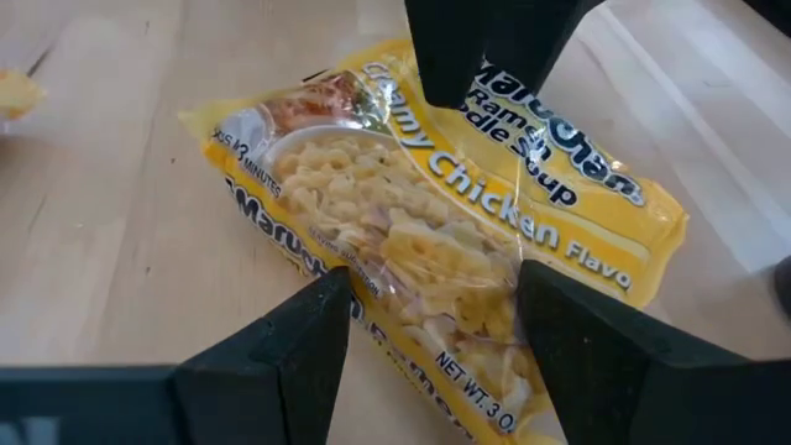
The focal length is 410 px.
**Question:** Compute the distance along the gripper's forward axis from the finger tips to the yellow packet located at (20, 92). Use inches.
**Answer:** Roughly 2.2 inches.

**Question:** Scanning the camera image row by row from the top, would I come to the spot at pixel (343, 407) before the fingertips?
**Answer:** No.

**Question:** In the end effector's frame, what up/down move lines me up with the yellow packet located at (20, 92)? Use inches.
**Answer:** Up by 1.9 inches.

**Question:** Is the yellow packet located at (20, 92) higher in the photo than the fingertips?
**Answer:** Yes.

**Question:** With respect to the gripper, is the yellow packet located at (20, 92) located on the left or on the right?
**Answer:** Left.

